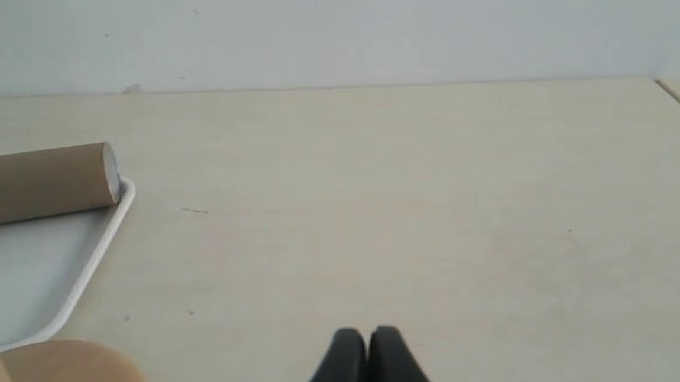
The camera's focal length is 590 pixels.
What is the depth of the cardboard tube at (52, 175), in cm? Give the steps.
True size ≈ 4.9 cm
Opposite edges: (48, 149), (58, 213)
Size in pixels = √((58 - 48)² + (213 - 149)²) = 65 px
Distance from the camera = focal length × true size / size in pixels = 590 × 4.9 / 65 = 44.5 cm
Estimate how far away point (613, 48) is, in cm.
64.6
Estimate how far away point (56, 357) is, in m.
0.318
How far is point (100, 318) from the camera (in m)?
0.366
